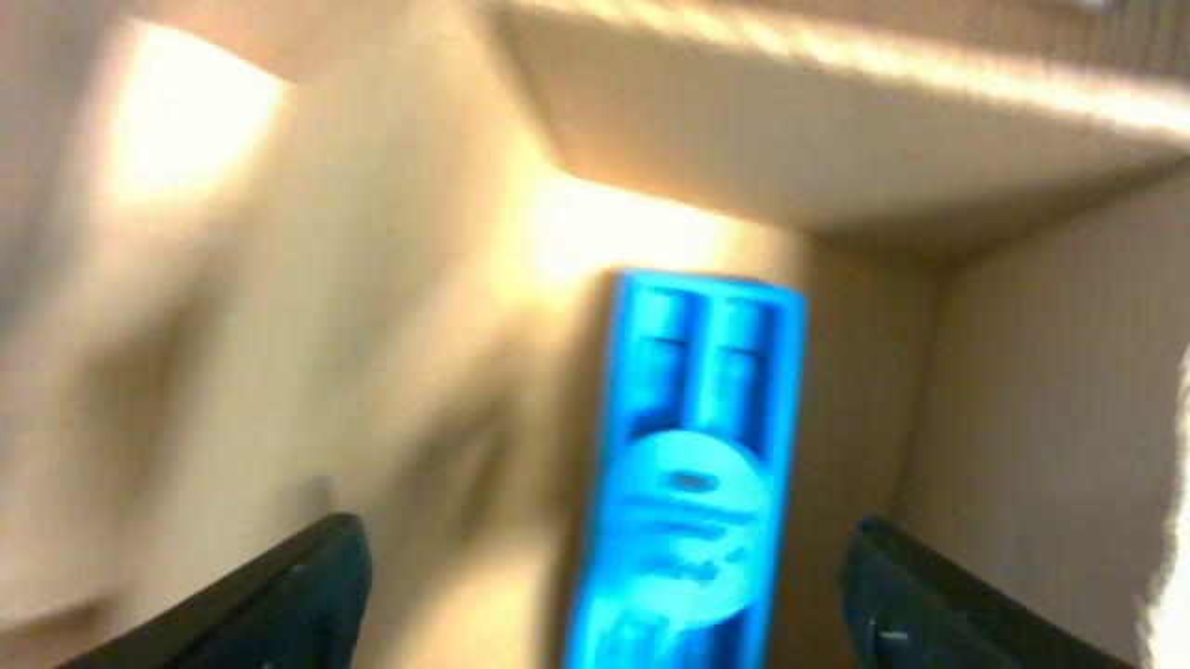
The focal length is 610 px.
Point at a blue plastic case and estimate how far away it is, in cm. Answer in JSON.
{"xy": [709, 331], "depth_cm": 18.0}
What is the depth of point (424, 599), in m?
0.199
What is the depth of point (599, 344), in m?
0.203
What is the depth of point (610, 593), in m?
0.171
